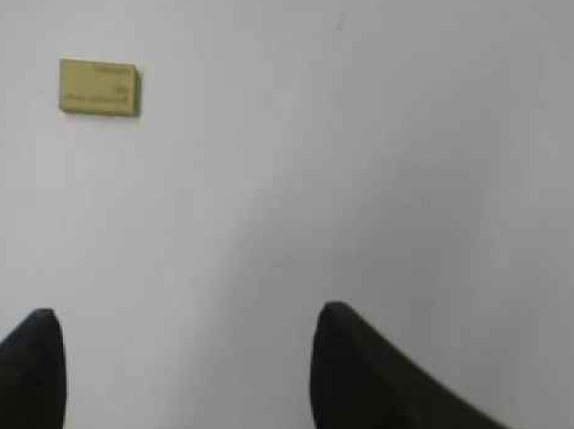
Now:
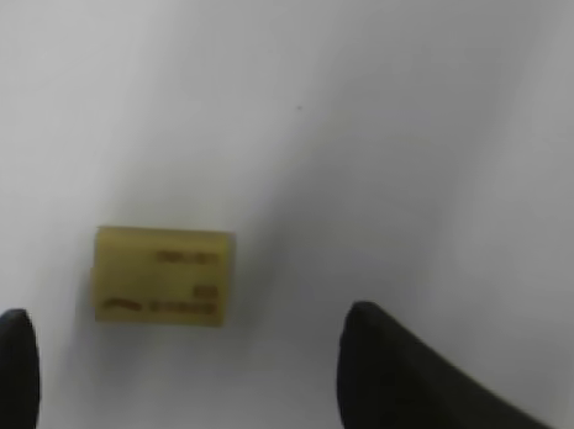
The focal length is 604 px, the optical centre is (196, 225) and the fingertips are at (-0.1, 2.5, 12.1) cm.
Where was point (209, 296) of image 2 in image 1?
[124, 92]
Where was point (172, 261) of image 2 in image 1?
[102, 72]
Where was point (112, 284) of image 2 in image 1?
[68, 85]
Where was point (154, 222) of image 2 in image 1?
[95, 61]
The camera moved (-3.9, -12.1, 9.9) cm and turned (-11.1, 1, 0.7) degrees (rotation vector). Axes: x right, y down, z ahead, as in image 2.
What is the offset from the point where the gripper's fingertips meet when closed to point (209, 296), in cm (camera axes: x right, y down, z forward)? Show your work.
In image 1: (124, 92)
Lens distortion: small
Without the rotation = (124, 92) rotated by (11.1, -1, -0.7) degrees = (106, -37)
Disparity in y = -37 - 296 = -333 px
Pixels from centre = -37 - 225 = -262 px
Depth = (focal length · move down - pixels from centre · move ahead) / disparity = (604 · (-12.1) - (-262) · 9.9) / (-333) = (-7308.4 - (-2593.8)) / (-333) = -4714.6 / (-333) = 14.2 cm
Right of the camera = (x - centre x) · depth / focal length = (209 - 196) · 14.2 / 604 = 0.3 cm
Down from the camera = (y - centre y) · depth / focal length = (296 - 225) · 14.2 / 604 = 1.7 cm
From the fingertips = (right, down, depth) - fingertips = (0.3, 1.7, 14.2) - (-0.1, 2.5, 12.1) = (0.4, -0.8, 2.1) cm
Would the fingertips close on that exact spot? no
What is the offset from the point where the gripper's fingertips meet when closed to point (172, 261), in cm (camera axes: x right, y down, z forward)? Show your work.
In image 1: (102, 72)
Lens distortion: small
Without the rotation = (102, 72) rotated by (11.1, -1, -0.7) degrees = (81, -60)
Disparity in y = -60 - 261 = -321 px
Pixels from centre = -60 - 225 = -285 px
Depth = (focal length · move down - pixels from centre · move ahead) / disparity = (604 · (-12.1) - (-285) · 9.9) / (-321) = (-7308.4 - (-2821.5)) / (-321) = -4486.9 / (-321) = 14.0 cm
Right of the camera = (x - centre x) · depth / focal length = (172 - 196) · 14.0 / 604 = -0.6 cm
Down from the camera = (y - centre y) · depth / focal length = (261 - 225) · 14.0 / 604 = 0.8 cm
From the fingertips = (right, down, depth) - fingertips = (-0.6, 0.8, 14.0) - (-0.1, 2.5, 12.1) = (-0.5, -1.7, 1.9) cm
Would the fingertips close on that exact spot? no
